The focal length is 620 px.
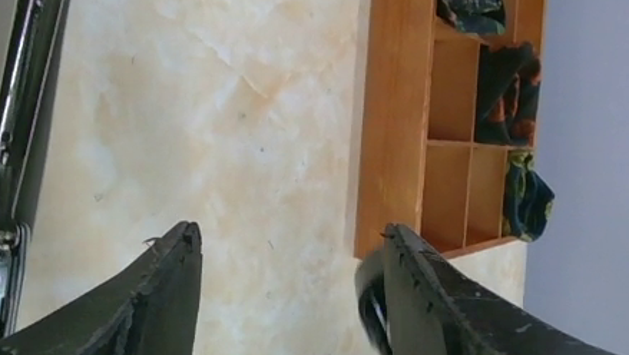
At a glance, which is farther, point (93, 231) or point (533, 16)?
point (533, 16)

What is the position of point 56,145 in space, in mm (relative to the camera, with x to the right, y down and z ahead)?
(-108, -13, 254)

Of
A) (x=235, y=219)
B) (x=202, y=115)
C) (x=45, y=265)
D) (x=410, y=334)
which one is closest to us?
(x=410, y=334)

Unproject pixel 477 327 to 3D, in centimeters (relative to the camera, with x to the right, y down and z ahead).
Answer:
(2.3, 2.1, 8.7)

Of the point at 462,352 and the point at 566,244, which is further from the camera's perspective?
the point at 566,244

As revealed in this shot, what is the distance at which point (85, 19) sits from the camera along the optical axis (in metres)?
0.26

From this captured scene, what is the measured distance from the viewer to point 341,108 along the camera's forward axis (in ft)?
1.40

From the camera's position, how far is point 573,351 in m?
0.08

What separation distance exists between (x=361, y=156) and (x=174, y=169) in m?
0.18

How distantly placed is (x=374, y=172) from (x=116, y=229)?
0.21 meters

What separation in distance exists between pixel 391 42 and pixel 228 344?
0.757ft

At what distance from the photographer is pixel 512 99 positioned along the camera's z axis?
54.1 centimetres

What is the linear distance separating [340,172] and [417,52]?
9.8cm

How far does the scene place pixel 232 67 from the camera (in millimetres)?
336

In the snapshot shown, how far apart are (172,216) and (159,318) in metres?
0.22

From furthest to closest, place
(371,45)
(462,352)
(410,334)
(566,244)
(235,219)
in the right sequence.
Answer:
1. (566,244)
2. (371,45)
3. (235,219)
4. (410,334)
5. (462,352)

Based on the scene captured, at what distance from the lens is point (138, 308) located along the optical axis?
9.2 cm

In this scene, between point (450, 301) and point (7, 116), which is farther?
point (7, 116)

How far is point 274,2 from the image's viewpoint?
0.36 metres

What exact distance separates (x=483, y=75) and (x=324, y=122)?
15.6cm

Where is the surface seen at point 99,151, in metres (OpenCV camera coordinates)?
(-0.096, -0.012, 0.271)

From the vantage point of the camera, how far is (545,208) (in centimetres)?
61.3

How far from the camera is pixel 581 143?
2.743 ft
